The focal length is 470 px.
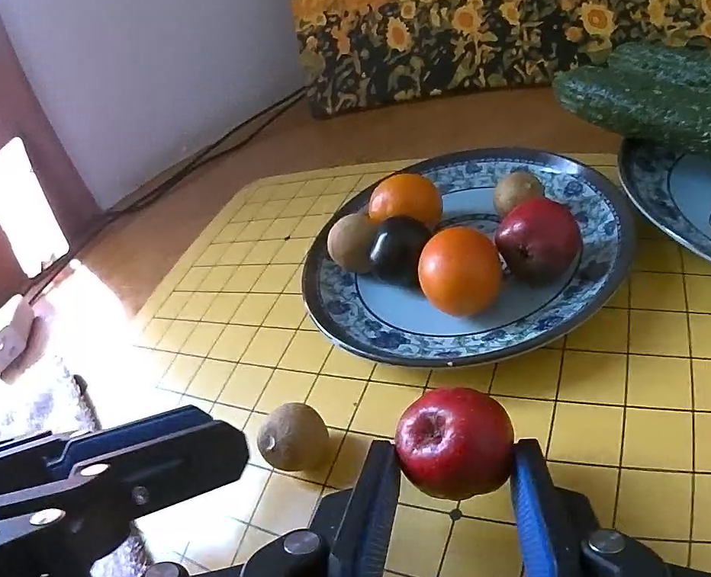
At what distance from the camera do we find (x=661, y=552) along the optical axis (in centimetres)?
9.2

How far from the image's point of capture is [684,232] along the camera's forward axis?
6.25 inches

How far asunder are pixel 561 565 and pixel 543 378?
0.306ft

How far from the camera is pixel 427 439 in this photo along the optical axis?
107mm

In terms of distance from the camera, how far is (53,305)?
1.266 feet

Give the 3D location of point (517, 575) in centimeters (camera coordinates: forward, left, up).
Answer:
(10.5, -4.1, -7.9)

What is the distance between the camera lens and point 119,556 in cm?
14.9

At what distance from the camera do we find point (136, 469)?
0.11m

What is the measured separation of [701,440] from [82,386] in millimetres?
319

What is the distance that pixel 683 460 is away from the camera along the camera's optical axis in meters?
0.11

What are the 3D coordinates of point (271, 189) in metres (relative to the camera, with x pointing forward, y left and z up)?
(0.345, 0.064, 0.074)

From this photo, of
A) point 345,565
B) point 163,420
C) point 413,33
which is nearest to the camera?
point 345,565

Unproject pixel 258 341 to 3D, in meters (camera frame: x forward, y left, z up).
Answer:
(0.219, 0.047, -0.024)

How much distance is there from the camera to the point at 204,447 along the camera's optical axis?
12.3 centimetres

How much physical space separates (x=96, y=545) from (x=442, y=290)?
134mm

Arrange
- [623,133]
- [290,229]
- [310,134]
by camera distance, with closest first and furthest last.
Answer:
[623,133], [290,229], [310,134]

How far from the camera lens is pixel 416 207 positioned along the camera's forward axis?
0.21 metres

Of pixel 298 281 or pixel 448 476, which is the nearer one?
pixel 448 476

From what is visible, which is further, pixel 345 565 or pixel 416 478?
pixel 416 478

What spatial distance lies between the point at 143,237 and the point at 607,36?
0.43 metres

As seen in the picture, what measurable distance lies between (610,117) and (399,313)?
0.14 meters

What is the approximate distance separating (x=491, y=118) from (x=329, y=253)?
194 mm

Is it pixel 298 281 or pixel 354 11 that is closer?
pixel 298 281
